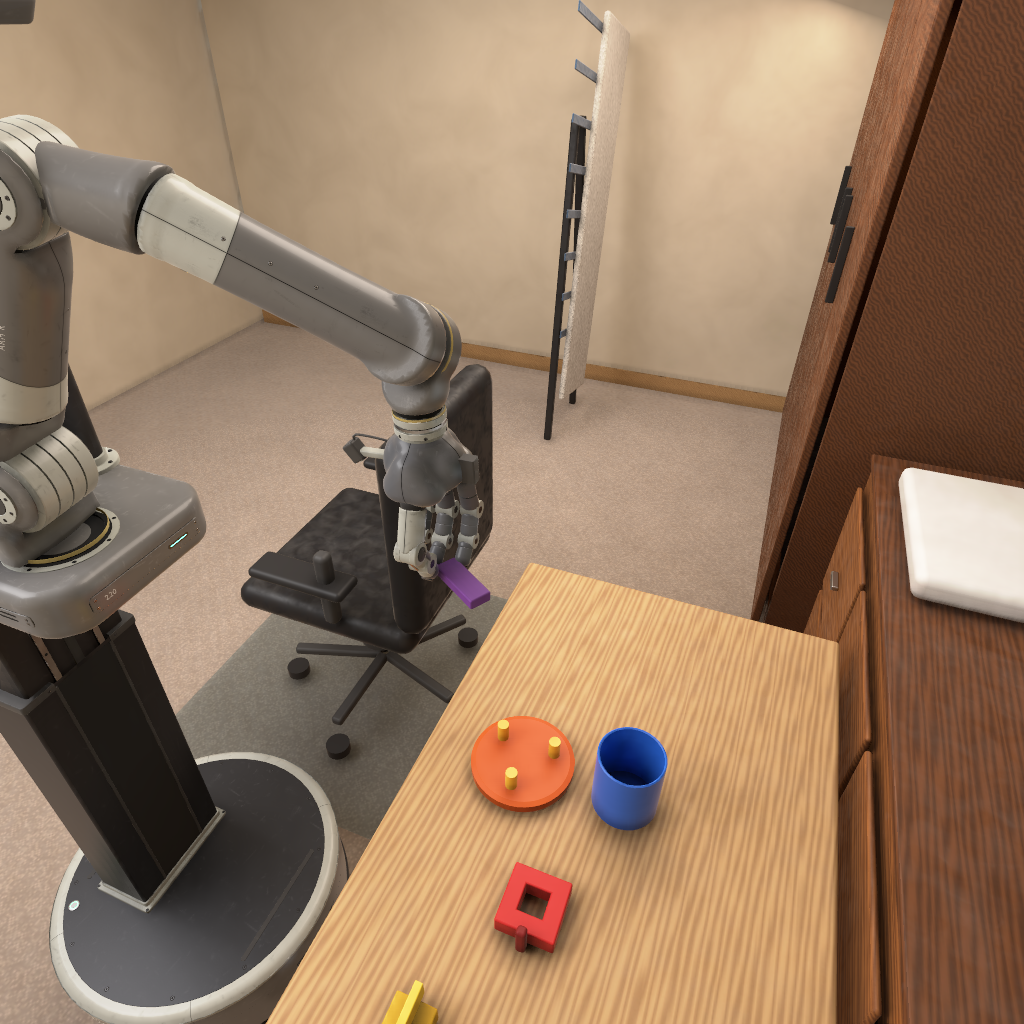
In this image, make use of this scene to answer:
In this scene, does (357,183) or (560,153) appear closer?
(560,153)

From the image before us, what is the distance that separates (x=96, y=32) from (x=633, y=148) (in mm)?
2672

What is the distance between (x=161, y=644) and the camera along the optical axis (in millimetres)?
2408

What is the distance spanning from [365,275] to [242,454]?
158.9cm

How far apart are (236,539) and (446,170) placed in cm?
234.4

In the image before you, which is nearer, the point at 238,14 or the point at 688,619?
the point at 688,619

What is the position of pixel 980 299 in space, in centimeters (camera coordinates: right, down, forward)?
(107.7, -48.9, 158.7)

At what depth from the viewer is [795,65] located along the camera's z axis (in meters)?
3.002

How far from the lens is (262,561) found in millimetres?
1716

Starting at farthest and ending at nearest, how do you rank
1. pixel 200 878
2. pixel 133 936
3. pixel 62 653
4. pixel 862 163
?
1. pixel 862 163
2. pixel 200 878
3. pixel 133 936
4. pixel 62 653

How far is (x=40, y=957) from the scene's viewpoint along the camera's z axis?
63.65 inches

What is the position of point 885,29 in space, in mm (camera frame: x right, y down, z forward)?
(1533, -1980, 2831)

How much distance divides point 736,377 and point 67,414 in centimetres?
346.8

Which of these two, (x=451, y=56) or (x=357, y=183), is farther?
(x=357, y=183)

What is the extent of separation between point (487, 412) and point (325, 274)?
3.676 ft

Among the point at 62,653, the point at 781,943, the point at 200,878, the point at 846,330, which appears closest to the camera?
the point at 781,943

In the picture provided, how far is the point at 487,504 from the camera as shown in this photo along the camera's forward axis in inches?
76.37

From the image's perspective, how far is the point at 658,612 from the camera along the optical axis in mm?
1518

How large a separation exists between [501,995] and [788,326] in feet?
11.334

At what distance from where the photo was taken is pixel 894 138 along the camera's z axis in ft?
5.176

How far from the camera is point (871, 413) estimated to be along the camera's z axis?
1.816m

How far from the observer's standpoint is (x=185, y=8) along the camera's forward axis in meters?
3.771

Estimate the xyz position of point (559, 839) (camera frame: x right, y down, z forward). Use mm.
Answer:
(76, 523, 1101)
